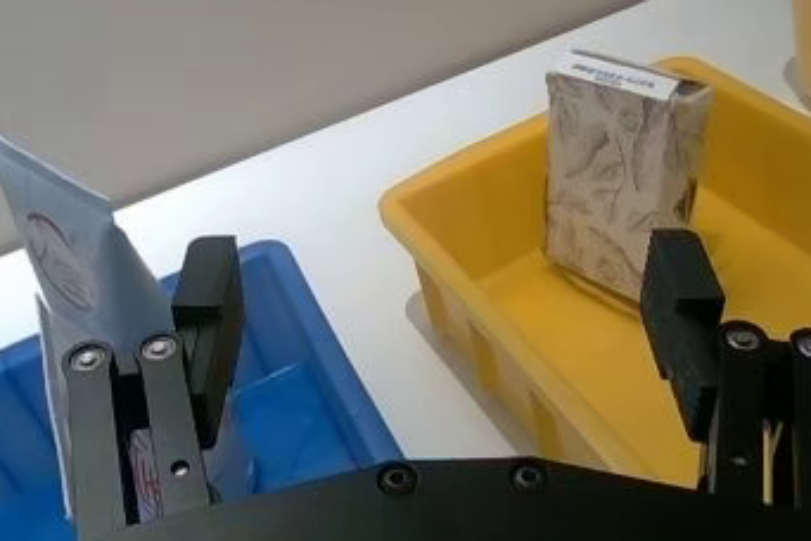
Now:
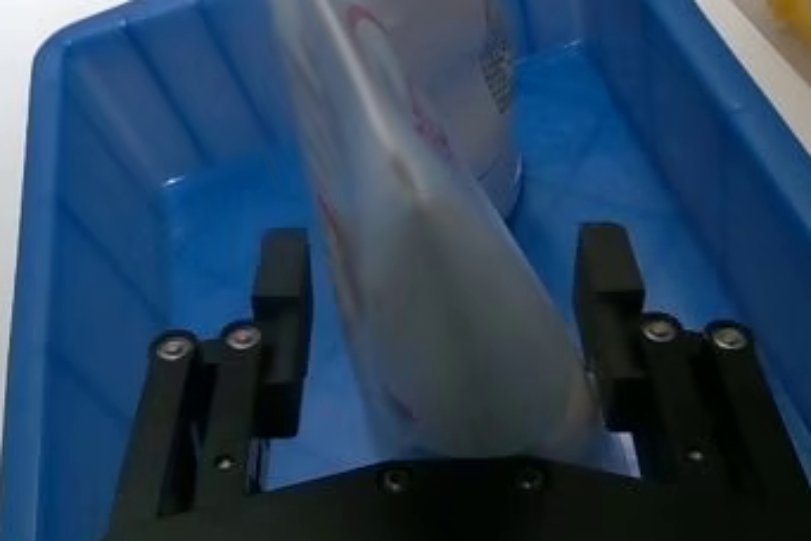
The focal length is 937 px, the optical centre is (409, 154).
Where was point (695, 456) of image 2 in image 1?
on the gripper
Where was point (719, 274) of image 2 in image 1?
hidden
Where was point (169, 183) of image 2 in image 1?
out of view
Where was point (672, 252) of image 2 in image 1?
hidden
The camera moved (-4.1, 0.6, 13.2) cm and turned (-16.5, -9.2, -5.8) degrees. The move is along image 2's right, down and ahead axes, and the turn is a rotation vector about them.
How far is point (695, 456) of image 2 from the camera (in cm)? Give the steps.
In image 1: it moves with the camera, so can't triangulate
Estimated depth ≈ 13.1 cm
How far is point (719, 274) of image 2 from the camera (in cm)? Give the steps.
In image 1: hidden, so can't triangulate
Estimated depth ≈ 25.3 cm
